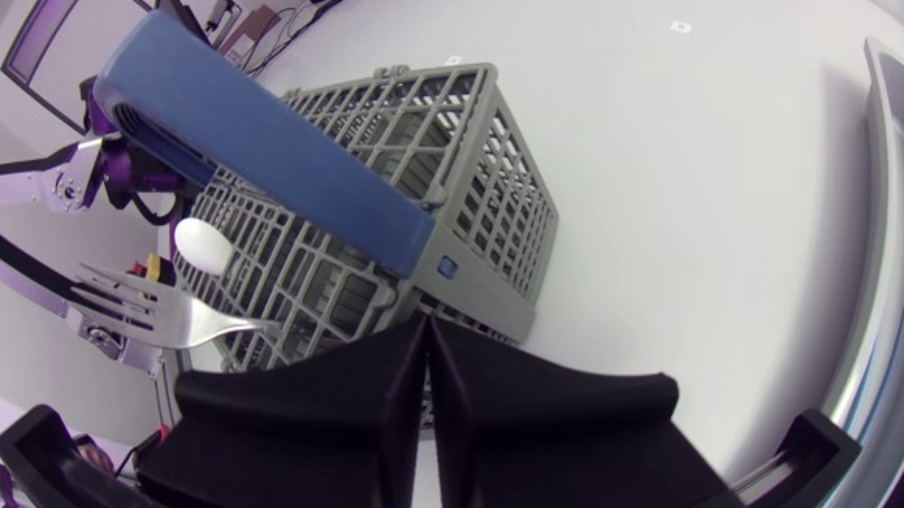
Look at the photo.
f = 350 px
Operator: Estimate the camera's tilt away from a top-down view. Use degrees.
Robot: 37
